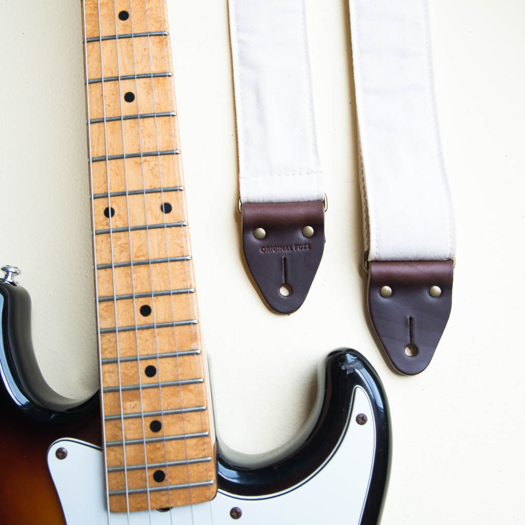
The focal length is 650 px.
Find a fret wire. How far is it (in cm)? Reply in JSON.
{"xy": [158, 465], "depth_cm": 34.0}
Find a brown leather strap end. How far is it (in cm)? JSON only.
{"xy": [410, 308], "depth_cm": 39.0}
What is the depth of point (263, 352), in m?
0.390
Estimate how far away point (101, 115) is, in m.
0.355
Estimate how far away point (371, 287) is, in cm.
39.1
